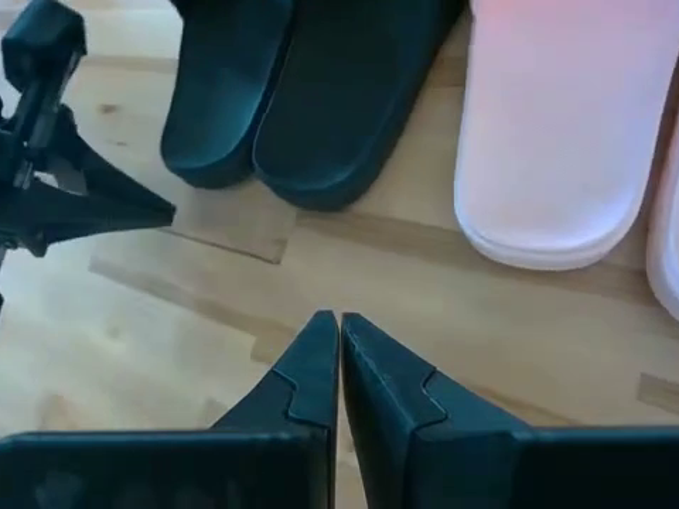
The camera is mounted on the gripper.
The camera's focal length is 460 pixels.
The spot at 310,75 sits 26.6 cm from the camera.
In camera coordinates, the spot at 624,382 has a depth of 21.0 cm.
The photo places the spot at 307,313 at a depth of 26.4 cm.
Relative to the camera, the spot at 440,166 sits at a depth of 25.7 cm.
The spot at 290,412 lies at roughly 6.0 cm from the camera.
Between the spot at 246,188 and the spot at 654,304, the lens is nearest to the spot at 654,304.
